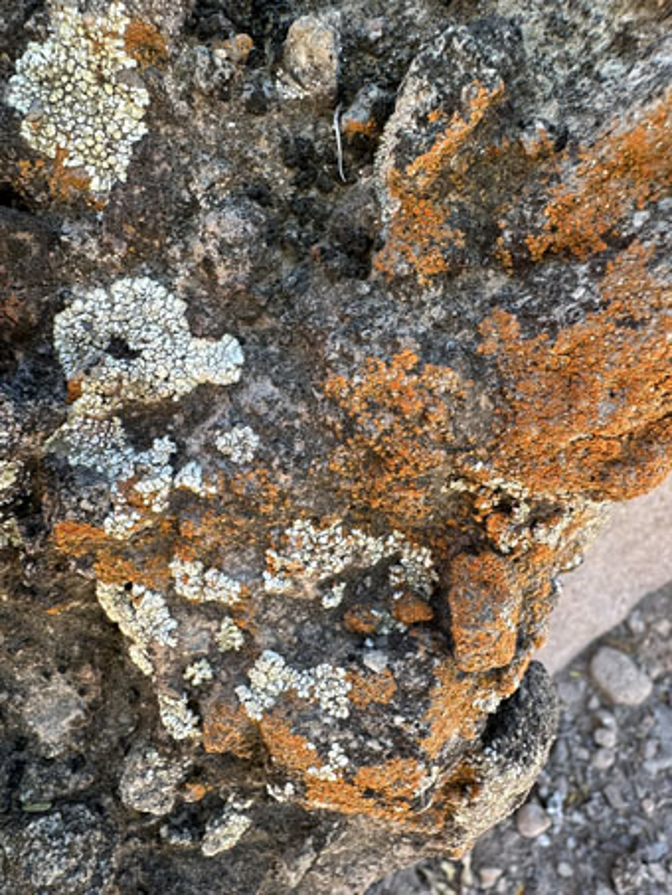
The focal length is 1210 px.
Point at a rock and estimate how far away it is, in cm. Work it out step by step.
Position in the image: (313, 56)
Edges: (307, 16), (321, 101)
Span in the image = sqrt((321 - 307)^2 + (101 - 16)^2) = 86 px
Real span ≈ 2.5 cm
Distance from the camera = focal length * real span / span in the image = 1210 * 2.5 / 86 = 35.2 cm
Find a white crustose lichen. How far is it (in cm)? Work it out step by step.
Position in the image: (139, 344)
Edges: (54, 328), (240, 366)
Span in the image = sqrt((240 - 54)^2 + (366 - 328)^2) = 190 px
Real span ≈ 5.7 cm
Distance from the camera = focal length * real span / span in the image = 1210 * 5.7 / 190 = 36.3 cm
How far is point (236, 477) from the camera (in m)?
0.360
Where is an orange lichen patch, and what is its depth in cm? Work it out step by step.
Position in the image: (423, 200)
Edges: (392, 275), (477, 83)
Span in the image = sqrt((477 - 392)^2 + (275 - 83)^2) = 210 px
Real span ≈ 6.0 cm
Distance from the camera = focal length * real span / span in the image = 1210 * 6.0 / 210 = 34.6 cm
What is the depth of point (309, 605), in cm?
38.2
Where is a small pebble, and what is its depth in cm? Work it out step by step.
Position in the image: (619, 676)
Edges: (595, 654), (643, 700)
Span in the image = sqrt((643 - 595)^2 + (700 - 654)^2) = 66 px
Real span ≈ 3.4 cm
Distance from the camera = focal length * real span / span in the image = 1210 * 3.4 / 66 = 62.3 cm
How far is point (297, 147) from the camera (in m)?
0.368
